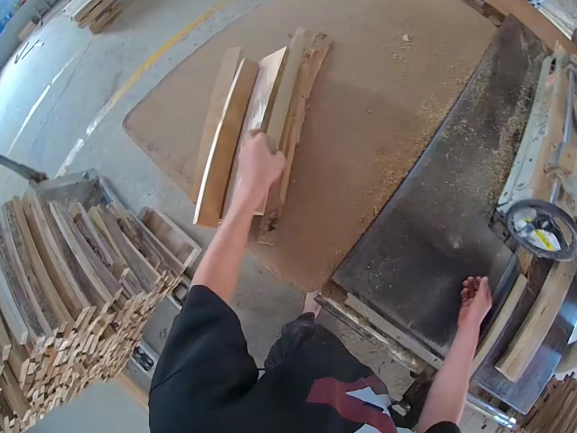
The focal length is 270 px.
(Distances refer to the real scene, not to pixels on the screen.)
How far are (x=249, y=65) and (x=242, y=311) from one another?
121.3 cm

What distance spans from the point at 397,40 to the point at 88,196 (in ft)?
6.251

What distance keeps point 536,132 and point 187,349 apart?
956mm

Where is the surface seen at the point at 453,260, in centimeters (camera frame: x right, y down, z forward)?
(41.6, 11.2, 59.6)

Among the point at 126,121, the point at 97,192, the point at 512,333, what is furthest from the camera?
the point at 97,192

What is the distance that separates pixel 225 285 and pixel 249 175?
19.7cm

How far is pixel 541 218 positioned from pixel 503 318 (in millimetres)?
278

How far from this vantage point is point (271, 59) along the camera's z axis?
2.202 ft

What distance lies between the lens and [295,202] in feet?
2.163

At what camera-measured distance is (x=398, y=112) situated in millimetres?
699

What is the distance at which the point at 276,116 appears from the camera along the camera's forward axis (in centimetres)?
58.9

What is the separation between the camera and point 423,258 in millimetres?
603

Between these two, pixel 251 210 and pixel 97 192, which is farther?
pixel 97 192

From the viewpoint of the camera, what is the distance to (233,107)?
63.2 centimetres

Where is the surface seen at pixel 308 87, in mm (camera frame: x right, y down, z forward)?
(48, -355, 690)

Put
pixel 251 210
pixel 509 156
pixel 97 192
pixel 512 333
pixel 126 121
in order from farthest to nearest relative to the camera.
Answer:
pixel 97 192
pixel 126 121
pixel 509 156
pixel 512 333
pixel 251 210

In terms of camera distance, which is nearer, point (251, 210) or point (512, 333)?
point (251, 210)

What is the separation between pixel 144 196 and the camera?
62.42 inches

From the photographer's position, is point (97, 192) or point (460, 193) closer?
point (460, 193)

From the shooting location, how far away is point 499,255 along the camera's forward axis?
586 mm

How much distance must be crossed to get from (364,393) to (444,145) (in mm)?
651

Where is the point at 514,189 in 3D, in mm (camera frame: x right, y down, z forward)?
(578, -71, 524)

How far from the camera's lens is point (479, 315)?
481 millimetres
